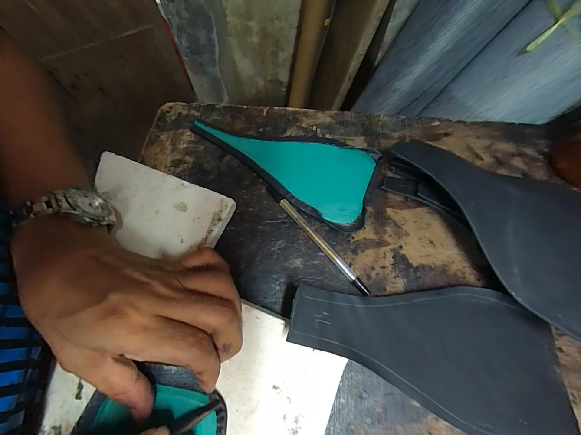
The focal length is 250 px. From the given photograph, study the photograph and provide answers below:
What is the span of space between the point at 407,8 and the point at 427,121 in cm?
19.8

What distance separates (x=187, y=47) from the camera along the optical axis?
76.5 cm

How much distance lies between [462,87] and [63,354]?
475 millimetres

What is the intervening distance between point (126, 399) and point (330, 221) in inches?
7.81

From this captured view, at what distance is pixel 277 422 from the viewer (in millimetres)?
167

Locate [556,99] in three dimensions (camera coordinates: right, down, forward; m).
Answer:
(0.282, -0.125, 0.265)

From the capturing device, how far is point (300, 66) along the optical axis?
775mm

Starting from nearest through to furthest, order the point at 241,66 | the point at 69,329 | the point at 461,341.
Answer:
the point at 69,329 → the point at 461,341 → the point at 241,66

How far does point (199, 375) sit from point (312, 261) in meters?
0.12

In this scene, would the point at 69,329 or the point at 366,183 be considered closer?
the point at 69,329

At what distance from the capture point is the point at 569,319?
18.0 centimetres

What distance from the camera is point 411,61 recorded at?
33.7 cm

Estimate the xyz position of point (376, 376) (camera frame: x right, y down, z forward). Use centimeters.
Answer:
(6.8, 12.6, 19.7)

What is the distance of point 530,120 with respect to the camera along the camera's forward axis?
11.53 inches

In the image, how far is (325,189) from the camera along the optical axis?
251 millimetres

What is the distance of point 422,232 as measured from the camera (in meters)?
0.24

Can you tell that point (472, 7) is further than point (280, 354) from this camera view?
Yes

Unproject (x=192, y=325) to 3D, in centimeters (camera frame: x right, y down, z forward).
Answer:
(-5.9, 6.5, 15.0)

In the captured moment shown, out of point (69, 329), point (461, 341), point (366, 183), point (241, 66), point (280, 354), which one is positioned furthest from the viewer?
point (241, 66)

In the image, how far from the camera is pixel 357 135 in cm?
29.0

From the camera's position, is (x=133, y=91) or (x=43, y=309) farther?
(x=133, y=91)

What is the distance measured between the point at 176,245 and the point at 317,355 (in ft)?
0.47

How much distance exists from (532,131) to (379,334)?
305 millimetres
